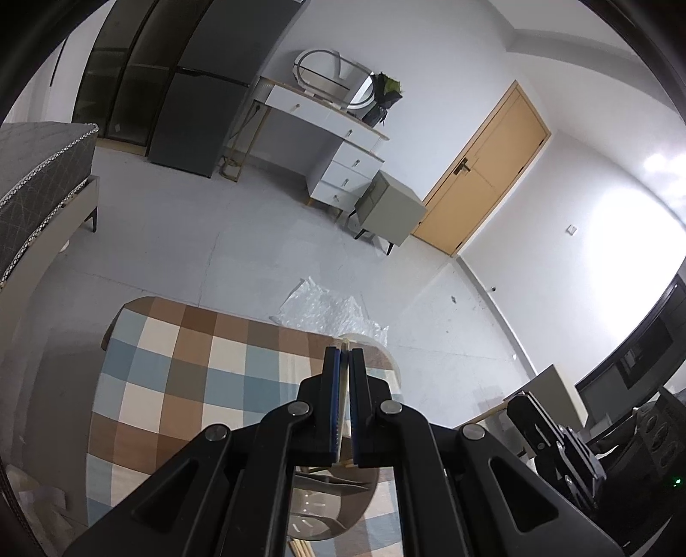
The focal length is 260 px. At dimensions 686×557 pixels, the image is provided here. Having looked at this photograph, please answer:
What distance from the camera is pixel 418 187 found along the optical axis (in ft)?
7.650

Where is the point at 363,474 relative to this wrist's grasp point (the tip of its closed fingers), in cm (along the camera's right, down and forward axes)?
(2.3, 15.7, 9.9)

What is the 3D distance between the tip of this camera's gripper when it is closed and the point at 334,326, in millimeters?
983

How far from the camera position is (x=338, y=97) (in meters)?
1.577

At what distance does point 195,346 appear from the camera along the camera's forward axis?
1.243 ft

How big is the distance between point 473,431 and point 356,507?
249 millimetres

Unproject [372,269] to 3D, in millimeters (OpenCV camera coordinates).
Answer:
(194, -147, 1693)

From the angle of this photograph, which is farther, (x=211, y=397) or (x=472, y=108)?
(x=472, y=108)

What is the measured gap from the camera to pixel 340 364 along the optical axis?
0.118m

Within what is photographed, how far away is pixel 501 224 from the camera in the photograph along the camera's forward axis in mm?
2633

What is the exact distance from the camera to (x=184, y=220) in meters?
1.061

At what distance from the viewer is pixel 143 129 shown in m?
1.081

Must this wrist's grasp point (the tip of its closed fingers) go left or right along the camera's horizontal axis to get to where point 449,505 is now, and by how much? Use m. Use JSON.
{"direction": "right", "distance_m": 0.023}

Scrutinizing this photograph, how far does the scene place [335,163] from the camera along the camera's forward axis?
159.7cm

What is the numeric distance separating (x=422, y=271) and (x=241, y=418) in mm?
2031

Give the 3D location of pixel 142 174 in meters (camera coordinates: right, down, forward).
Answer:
(-1.147, -0.679, 1.084)

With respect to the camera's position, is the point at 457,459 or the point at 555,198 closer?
the point at 457,459

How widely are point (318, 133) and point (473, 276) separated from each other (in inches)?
90.34

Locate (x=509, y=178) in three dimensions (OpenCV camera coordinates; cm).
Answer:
(193.0, -130.6, 239.9)

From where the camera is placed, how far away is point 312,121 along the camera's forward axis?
1.344 m

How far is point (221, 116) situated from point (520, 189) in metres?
3.068

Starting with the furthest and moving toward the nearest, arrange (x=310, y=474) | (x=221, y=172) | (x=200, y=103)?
(x=221, y=172)
(x=200, y=103)
(x=310, y=474)

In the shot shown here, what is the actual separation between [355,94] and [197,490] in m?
2.157

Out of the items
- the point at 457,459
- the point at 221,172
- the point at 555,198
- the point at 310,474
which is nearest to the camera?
the point at 457,459

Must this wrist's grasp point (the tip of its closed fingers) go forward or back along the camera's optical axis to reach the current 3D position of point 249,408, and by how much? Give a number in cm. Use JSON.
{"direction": "forward", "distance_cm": 23.1}

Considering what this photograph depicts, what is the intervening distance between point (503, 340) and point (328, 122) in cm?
238.9

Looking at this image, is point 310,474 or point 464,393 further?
point 464,393
